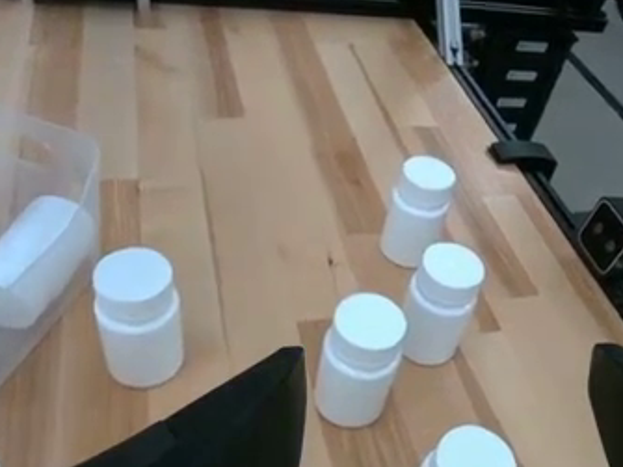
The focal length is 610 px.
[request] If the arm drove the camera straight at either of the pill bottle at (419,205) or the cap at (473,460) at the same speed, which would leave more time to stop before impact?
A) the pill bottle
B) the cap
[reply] A)
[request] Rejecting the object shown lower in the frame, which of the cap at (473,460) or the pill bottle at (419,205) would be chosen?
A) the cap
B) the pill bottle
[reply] B)
